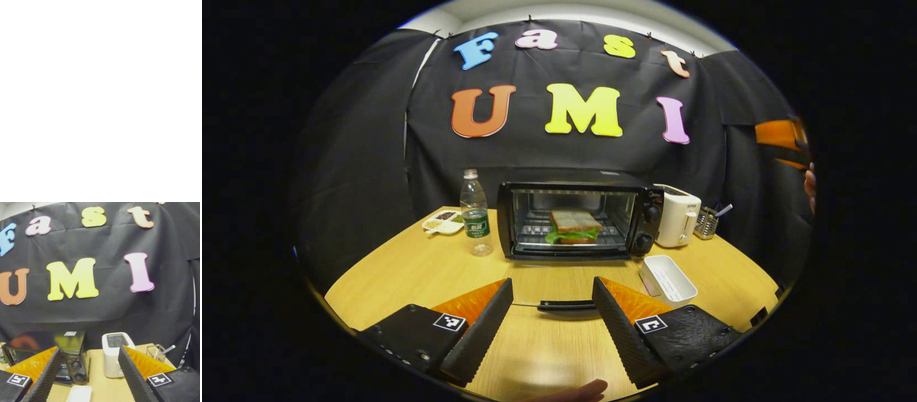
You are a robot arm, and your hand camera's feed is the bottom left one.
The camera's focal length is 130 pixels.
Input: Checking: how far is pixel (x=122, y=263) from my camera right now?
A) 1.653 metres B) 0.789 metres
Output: B
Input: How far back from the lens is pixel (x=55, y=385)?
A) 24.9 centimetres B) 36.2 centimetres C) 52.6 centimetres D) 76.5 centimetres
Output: B
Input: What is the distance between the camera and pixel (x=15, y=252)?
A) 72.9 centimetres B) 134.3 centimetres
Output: A
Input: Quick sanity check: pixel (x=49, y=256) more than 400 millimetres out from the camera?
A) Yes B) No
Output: A
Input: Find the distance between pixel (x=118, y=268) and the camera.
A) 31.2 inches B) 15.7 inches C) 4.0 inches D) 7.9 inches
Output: A
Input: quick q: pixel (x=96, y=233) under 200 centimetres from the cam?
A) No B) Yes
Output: B
